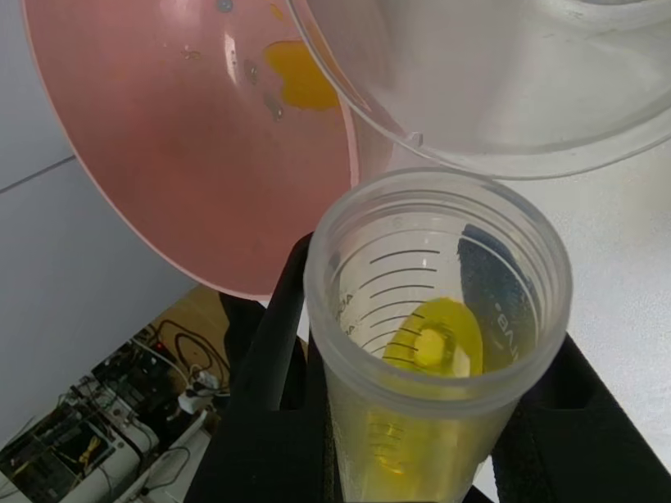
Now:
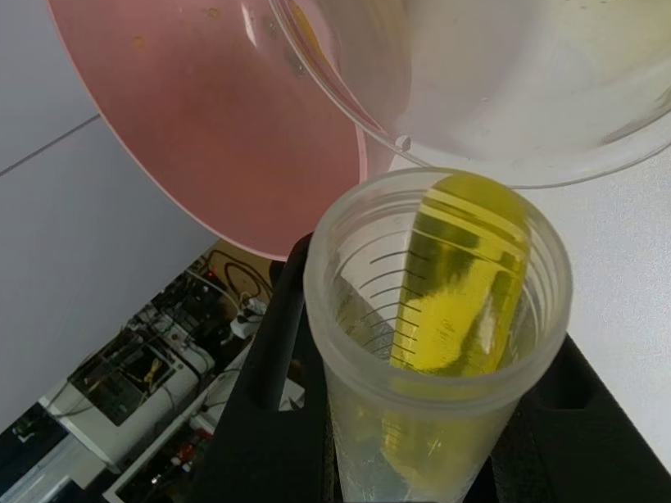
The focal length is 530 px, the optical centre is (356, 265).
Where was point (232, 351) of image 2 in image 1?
[178, 428]
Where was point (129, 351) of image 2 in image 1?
[65, 428]
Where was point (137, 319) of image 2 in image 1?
[76, 392]
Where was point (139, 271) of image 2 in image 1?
[88, 332]
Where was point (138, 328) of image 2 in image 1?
[76, 403]
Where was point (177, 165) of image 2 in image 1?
[148, 203]
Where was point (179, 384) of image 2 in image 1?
[117, 465]
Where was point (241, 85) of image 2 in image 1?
[219, 127]
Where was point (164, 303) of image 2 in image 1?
[107, 376]
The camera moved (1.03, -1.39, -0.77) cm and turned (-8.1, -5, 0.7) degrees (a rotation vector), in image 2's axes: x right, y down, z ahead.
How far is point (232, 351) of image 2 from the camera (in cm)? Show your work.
Match in image 1: (178, 428)
Lens distortion: small
Corrected for the turn = (178, 428) rotated by (8.1, 5, -0.7) degrees = (234, 348)
Disparity in y = 348 − 351 = -3 px, too small to triangulate
Estimated depth ≈ 262.8 cm
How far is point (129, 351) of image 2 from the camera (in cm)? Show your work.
Match in image 1: (65, 428)
Lens distortion: small
Corrected for the turn = (65, 428) rotated by (8.1, 5, -0.7) degrees = (132, 347)
Disparity in y = 347 − 351 = -4 px, too small to triangulate
Estimated depth ≈ 255.8 cm
